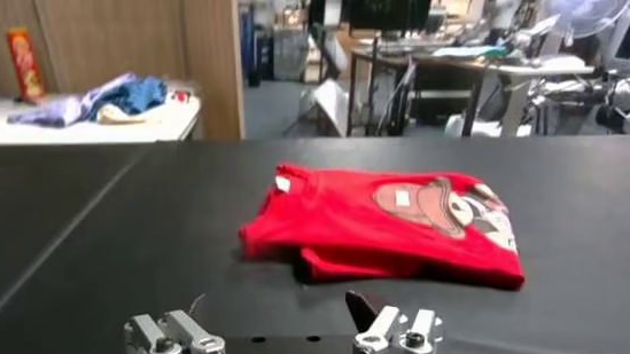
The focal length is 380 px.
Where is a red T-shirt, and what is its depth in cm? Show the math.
Position in the image: (373, 225)
Edge pixels: (255, 219), (512, 232)
Size in pixels = √((512 − 255)² + (232 − 219)²) = 257 px
Physical size ≈ 26.6 cm
Depth = focal length × physical size / size in pixels = 380 × 26.6 / 257 = 39.3 cm
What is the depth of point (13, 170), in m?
0.640
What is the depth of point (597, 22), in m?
1.465
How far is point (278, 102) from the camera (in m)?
4.784
